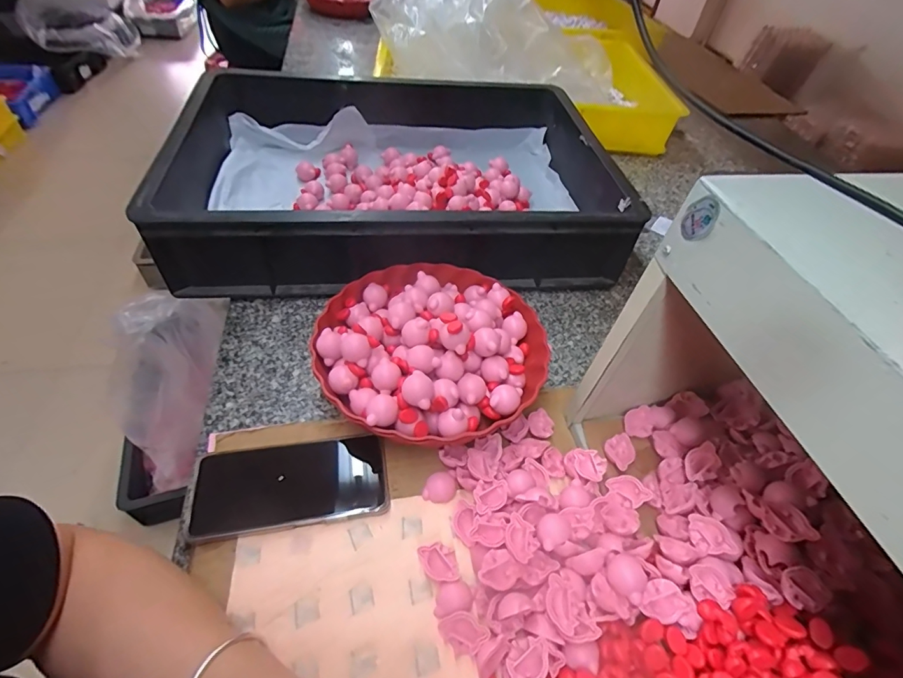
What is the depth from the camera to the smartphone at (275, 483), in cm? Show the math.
Edge pixels: (189, 503), (386, 475)
Physical span across the view ≈ 18.0 cm
Span in pixels = √((386 − 189)² + (503 − 475)²) = 199 px
Focal length ≈ 440 px
Distance from the camera = focal length × physical span / span in pixels = 440 × 18.0 / 199 = 39.8 cm
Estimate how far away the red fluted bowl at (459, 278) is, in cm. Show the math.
Edge pixels: (309, 352), (550, 352)
Physical span across the view ≈ 25.8 cm
Span in pixels = 550 − 309 = 241 px
Distance from the camera = focal length × physical span / span in pixels = 440 × 25.8 / 241 = 47.1 cm
